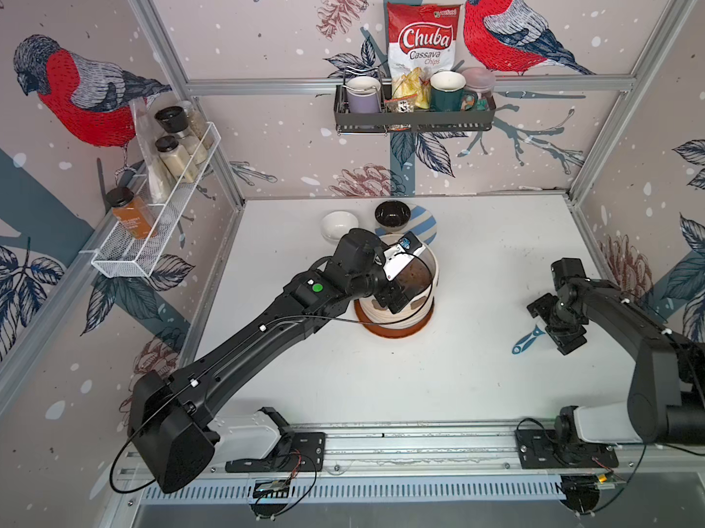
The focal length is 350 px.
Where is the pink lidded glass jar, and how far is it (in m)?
(483, 87), 0.850 m
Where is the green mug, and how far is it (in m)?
(445, 92), 0.811 m
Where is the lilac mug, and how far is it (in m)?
(364, 91), 0.800 m
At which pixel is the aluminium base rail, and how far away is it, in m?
(415, 448), 0.758 m
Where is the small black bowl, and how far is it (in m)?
(392, 214), 1.137 m
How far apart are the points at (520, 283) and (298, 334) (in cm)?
72.3
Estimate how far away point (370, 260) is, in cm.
57.4
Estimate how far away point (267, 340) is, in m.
0.468
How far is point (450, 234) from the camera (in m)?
1.126
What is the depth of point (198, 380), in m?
0.419
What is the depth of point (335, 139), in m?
1.129
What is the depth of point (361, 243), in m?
0.559
